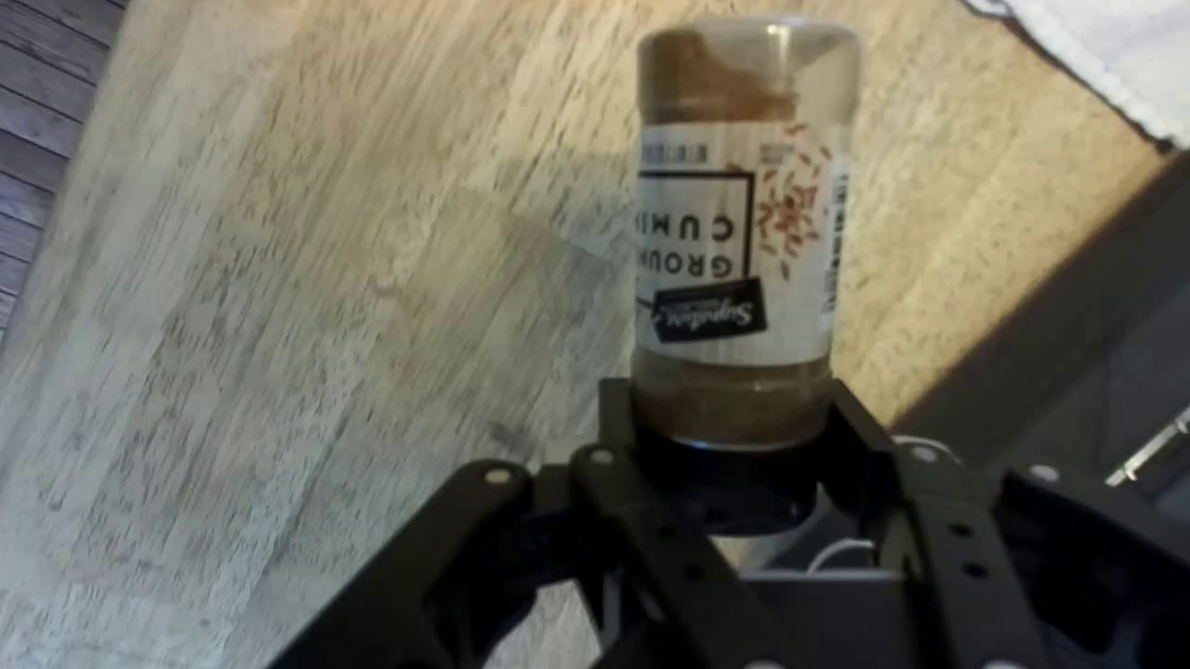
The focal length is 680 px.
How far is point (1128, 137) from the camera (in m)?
0.292
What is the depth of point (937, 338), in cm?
30.7
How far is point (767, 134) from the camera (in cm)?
12.5
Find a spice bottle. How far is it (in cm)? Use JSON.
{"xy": [749, 80], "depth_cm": 12.3}
